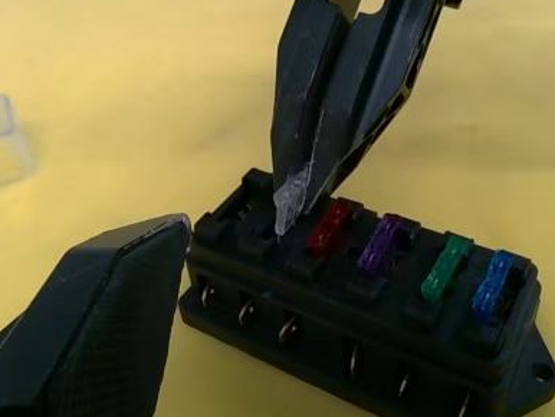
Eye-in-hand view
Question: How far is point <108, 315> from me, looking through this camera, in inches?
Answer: About 2.9 in.

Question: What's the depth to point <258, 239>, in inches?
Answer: I'd say 6.0 in.

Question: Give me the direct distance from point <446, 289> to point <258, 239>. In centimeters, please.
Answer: The distance is about 5.1 cm.

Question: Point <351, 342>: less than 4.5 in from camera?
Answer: no

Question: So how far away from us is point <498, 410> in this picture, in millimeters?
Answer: I'd say 130 mm.

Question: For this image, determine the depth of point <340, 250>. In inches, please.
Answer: It's about 6.0 in away.

